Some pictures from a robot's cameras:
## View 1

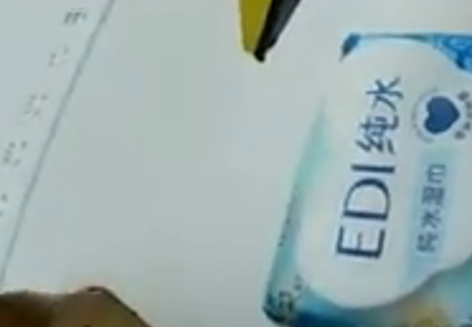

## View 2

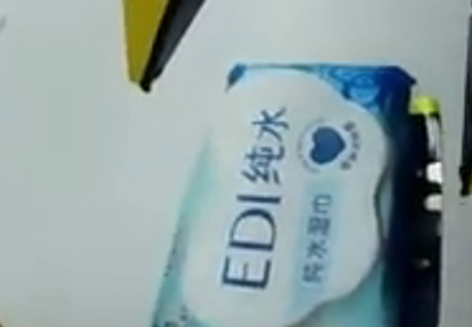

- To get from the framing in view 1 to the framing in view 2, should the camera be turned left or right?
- Right.
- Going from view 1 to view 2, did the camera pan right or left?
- Right.
